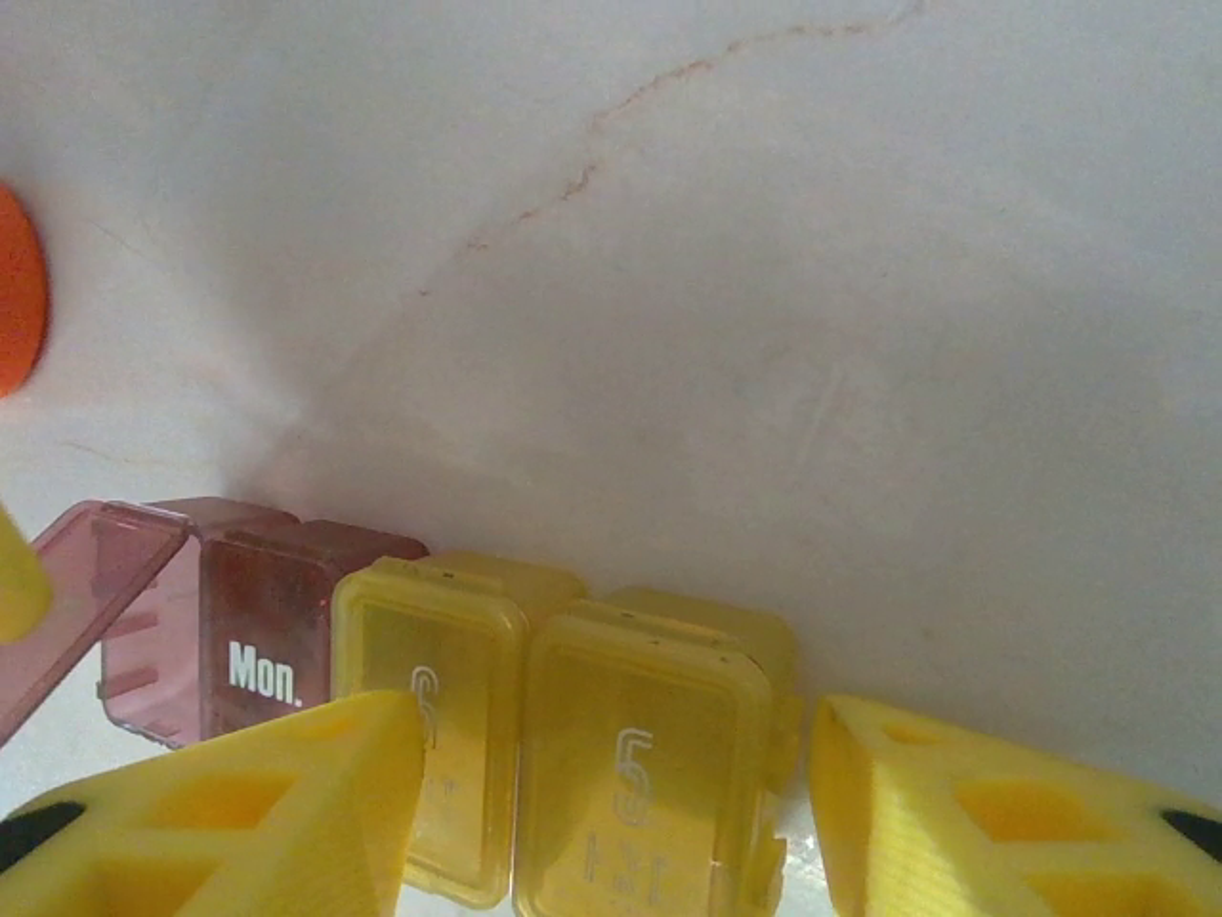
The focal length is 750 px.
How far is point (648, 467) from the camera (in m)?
0.102
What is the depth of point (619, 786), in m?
0.081
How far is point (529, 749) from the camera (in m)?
0.086
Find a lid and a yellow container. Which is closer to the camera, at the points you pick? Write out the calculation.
Lid: at (104, 553), depth ~ 11.2 cm
Yellow container: at (663, 711), depth ~ 7.9 cm
Comparison: 7.9 < 11.2
Answer: yellow container
